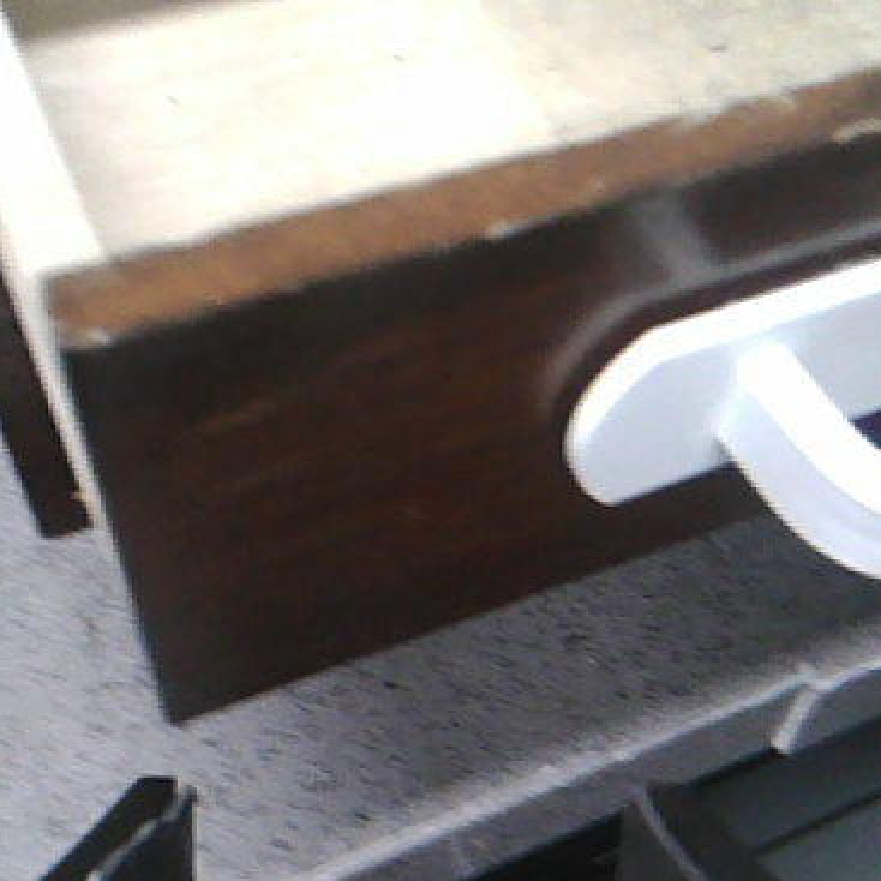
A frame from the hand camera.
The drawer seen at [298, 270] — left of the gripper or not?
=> yes
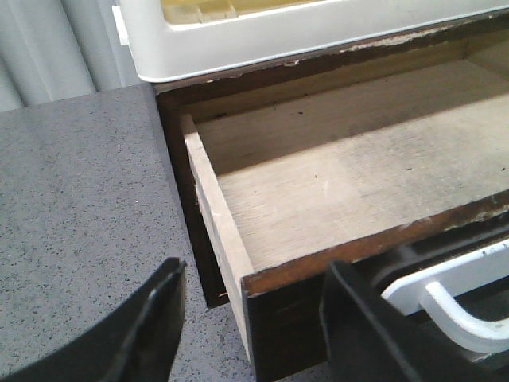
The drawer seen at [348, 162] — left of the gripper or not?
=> no
